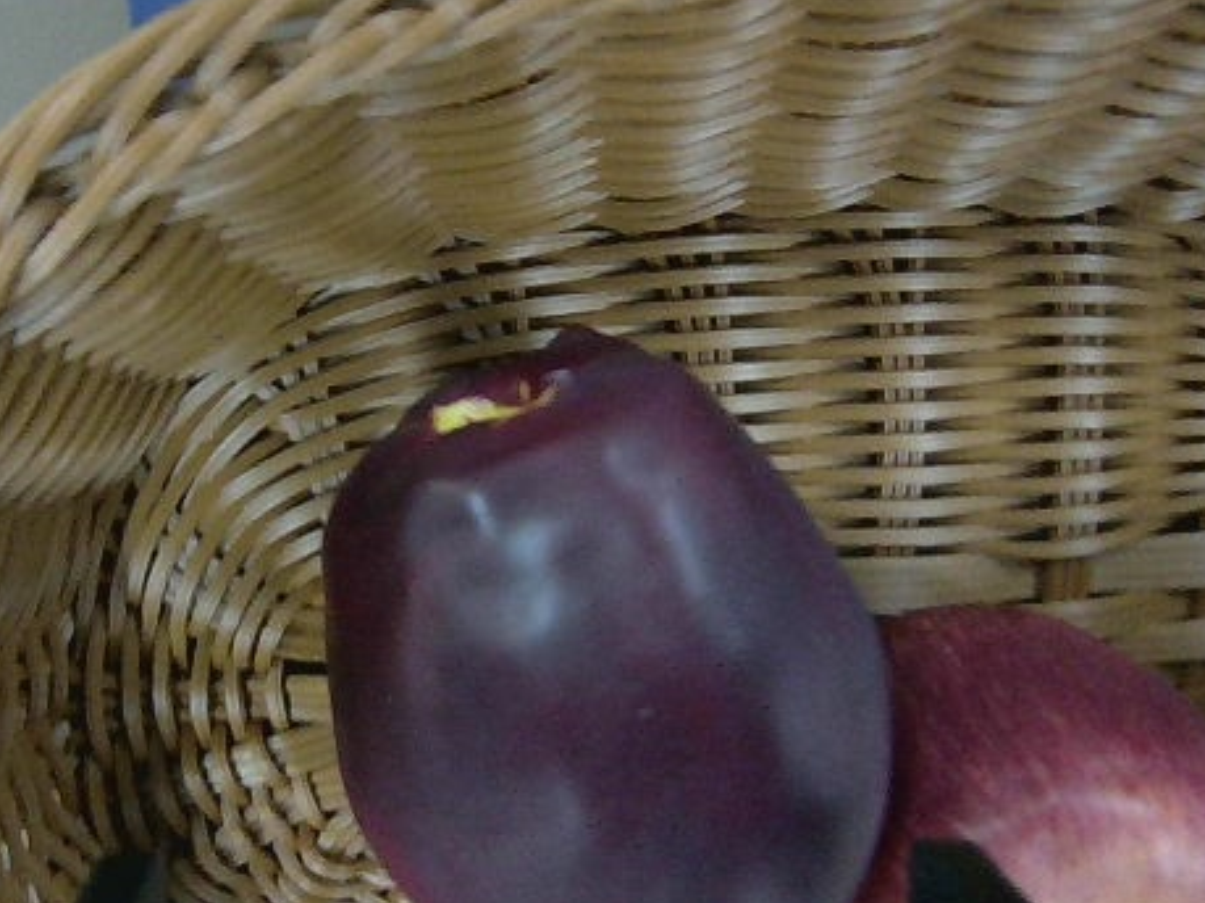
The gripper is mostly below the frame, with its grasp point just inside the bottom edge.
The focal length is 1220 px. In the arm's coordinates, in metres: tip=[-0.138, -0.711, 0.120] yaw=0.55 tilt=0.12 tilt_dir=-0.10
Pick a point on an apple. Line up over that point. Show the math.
Apple: pixel (1054, 752)
Going straight down, the gripper lands at: (528, 875)
Gap right in the image ~ 0.077 m
Gap up in the image ~ 0.009 m
Image right, in the arm's axes = (cos(yaw), sin(yaw)) = (cos(0.55), sin(0.55)) = (0.853, 0.523)
Image up, in the arm's axes = (-sin(yaw), cos(yaw)) = (-0.523, 0.853)
Move = gap right * image right + gap up * image up = 0.077 * (0.853, 0.523) + 0.009 * (-0.523, 0.853) = (0.061, 0.048) m
New position = tip + move = (-0.138, -0.711) + (0.061, 0.048) = (-0.077, -0.663) m
Length of the move = sqrt(0.061**2 + 0.048**2) = 0.078 m
Lined up already (within 0.02 m)? 0.078 >= 0.02, so no
